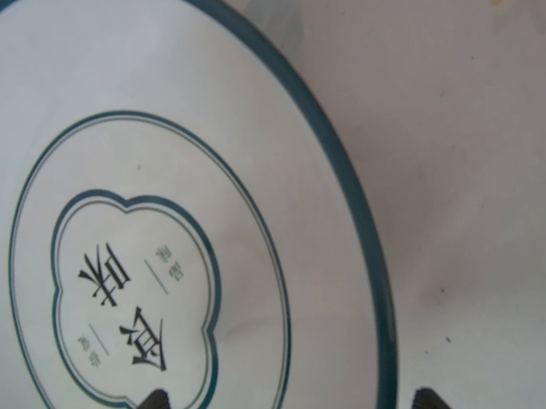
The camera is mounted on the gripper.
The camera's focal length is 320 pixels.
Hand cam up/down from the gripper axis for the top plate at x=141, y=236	Up.
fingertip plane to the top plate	44 mm.
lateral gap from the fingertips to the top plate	Left by 54 mm.
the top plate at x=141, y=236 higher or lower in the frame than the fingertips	Higher.
